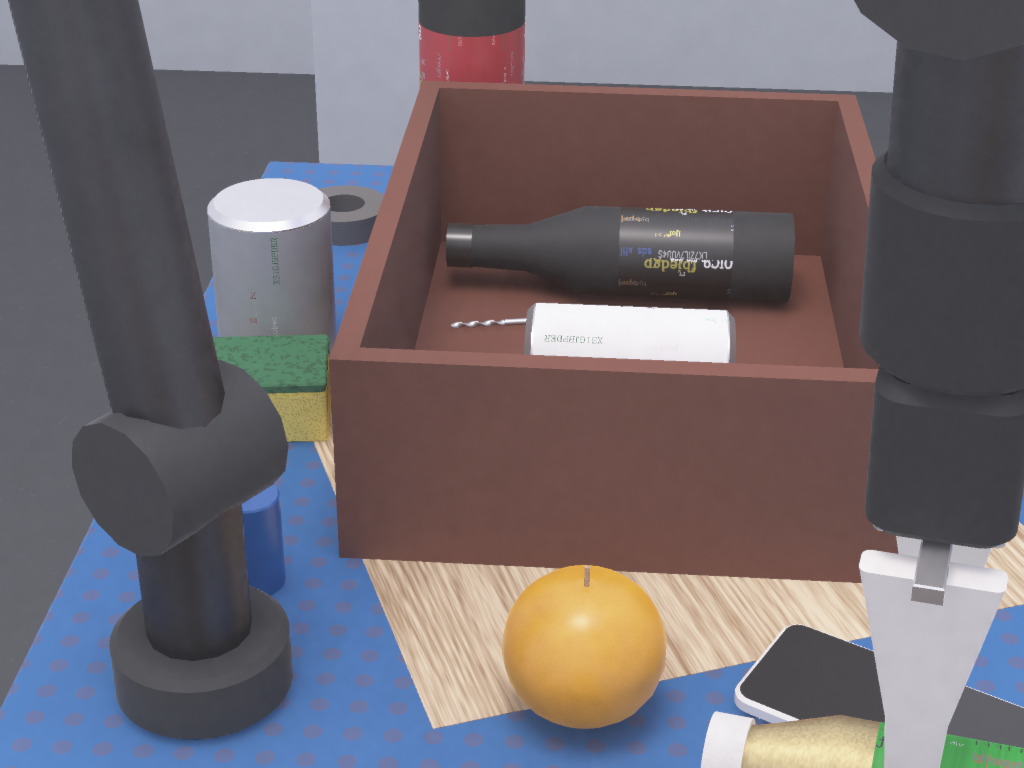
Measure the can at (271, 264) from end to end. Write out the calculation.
Physical span ≈ 9.8 cm
Opposite edges: (267, 179), (275, 335)
Span in pixels = sqrt((275 - 267)^2 + (335 - 179)^2) = 156 px
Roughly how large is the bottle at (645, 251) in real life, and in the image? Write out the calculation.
Physical span ≈ 23.1 cm
Opposite edges: (446, 245), (793, 257)
Span in pixels = sqrt((793 - 446)^2 + (257 - 245)^2) = 347 px
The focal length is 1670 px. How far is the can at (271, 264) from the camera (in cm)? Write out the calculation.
Depth = focal length * physical span / span in pixels = 1670 * 9.8 / 156 = 104.9 cm
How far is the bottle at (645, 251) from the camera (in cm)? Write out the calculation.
Depth = focal length * physical span / span in pixels = 1670 * 23.1 / 347 = 111.2 cm
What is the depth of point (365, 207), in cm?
122.4
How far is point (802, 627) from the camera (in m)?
0.82
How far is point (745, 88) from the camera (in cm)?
424.0
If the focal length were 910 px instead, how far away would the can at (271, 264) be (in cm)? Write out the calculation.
Depth = focal length * physical span / span in pixels = 910 * 9.8 / 156 = 57.2 cm
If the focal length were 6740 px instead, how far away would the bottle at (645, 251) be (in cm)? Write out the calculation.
Depth = focal length * physical span / span in pixels = 6740 * 23.1 / 347 = 448.7 cm
